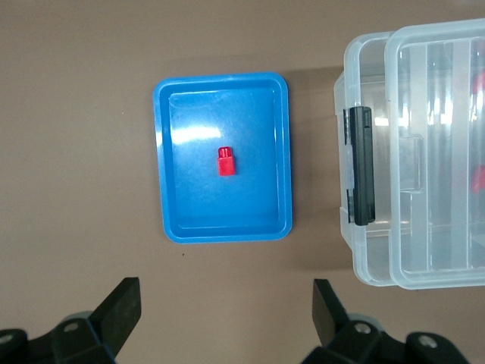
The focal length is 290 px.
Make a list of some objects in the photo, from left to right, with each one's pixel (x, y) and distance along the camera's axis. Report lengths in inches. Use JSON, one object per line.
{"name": "blue plastic tray", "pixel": [195, 117], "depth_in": 23.8}
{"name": "red plastic block", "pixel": [225, 159], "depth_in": 23.0}

